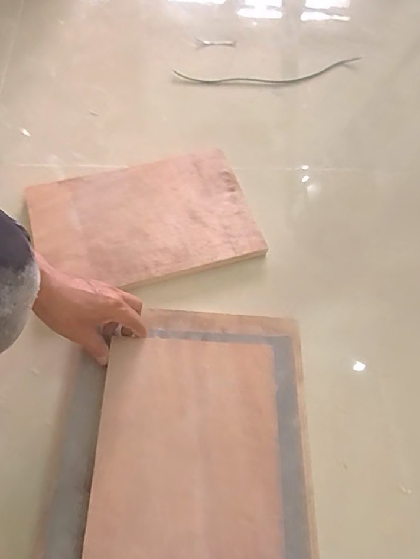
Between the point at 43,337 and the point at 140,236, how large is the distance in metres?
0.195

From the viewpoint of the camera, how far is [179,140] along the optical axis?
2.363 ft

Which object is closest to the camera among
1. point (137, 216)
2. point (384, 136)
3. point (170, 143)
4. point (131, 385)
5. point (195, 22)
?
point (131, 385)

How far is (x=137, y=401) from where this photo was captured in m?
0.497

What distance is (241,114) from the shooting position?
784 millimetres

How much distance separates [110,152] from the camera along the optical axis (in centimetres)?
68.6

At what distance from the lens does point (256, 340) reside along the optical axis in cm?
55.4

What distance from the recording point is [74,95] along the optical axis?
0.740 m

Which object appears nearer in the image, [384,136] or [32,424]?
[32,424]

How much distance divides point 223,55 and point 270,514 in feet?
2.586

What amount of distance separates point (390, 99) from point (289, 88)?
0.714ft

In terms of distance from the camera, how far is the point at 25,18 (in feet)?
2.673

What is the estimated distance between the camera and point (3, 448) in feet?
1.616

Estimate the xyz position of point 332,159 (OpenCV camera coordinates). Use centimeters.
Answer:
(21.7, -21.4, 74.2)

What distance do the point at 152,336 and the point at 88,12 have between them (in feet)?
2.411

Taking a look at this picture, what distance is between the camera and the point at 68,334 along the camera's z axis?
0.466 m

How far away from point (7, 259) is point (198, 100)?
645 mm

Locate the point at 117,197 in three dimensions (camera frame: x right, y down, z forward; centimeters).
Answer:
(-14.4, -12.9, 63.6)

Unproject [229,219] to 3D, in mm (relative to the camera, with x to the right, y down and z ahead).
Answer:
(30, -95, 646)

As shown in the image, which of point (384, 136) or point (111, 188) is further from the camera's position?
point (384, 136)

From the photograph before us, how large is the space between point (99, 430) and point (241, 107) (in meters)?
0.622

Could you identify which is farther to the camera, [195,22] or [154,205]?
[195,22]

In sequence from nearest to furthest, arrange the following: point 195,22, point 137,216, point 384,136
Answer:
point 137,216, point 384,136, point 195,22
